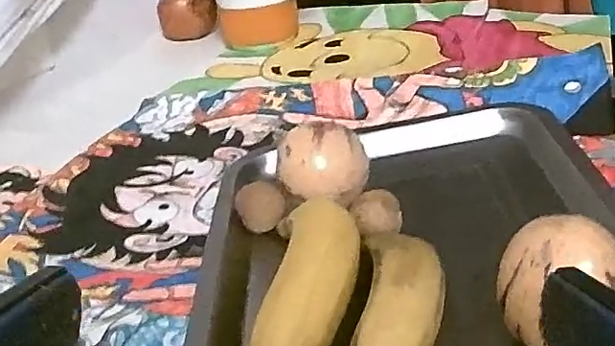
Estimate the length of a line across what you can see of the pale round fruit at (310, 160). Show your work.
Physical size ≈ 4.8 cm
Edges: (277, 158), (368, 164)
Size in pixels = √((368 − 277)² + (164 − 158)²) = 91 px
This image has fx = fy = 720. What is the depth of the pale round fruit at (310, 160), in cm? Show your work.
Depth = focal length × physical size / size in pixels = 720 × 4.8 / 91 = 38.0 cm
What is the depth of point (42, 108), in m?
0.633
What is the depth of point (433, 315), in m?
0.262
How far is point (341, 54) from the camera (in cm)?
67.5
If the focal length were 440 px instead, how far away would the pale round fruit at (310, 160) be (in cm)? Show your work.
Depth = focal length × physical size / size in pixels = 440 × 4.8 / 91 = 23.2 cm
